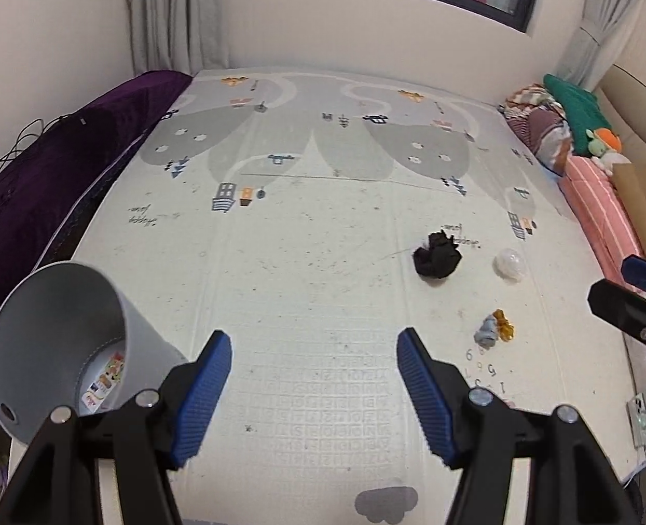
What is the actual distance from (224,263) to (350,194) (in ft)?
1.167

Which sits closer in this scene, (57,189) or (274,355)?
(274,355)

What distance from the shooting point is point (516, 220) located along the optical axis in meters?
0.816

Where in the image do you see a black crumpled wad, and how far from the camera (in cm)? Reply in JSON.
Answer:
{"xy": [437, 259], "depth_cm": 62.6}

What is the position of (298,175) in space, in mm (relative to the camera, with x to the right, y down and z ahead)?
(-63, -228, 808)

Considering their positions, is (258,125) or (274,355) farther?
(258,125)

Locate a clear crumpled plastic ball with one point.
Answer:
(510, 264)

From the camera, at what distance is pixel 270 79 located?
1.200 metres

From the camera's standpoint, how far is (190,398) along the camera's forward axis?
7.8 centimetres

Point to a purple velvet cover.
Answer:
(26, 208)

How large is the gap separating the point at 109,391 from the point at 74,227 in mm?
497

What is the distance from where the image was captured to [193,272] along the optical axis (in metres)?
0.610

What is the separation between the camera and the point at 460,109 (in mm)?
1253

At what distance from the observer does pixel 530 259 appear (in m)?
0.736

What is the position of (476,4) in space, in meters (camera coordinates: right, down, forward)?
(0.765, -1.249, 1.026)

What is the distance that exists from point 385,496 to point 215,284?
0.500 meters

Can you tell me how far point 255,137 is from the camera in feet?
2.965

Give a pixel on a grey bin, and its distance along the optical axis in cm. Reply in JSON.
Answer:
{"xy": [68, 339], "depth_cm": 36.0}

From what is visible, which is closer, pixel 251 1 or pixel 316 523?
pixel 316 523

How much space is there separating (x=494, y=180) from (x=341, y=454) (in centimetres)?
93.1

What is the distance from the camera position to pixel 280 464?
426 mm
